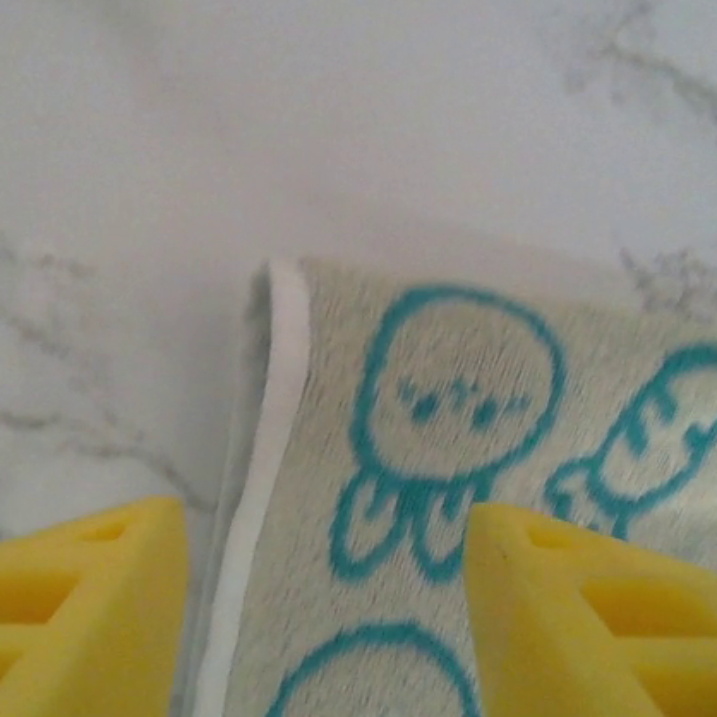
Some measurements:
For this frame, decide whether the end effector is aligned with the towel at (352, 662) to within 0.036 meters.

No.

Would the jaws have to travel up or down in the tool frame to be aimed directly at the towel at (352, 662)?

Down.

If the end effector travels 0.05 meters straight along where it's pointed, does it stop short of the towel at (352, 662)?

No.

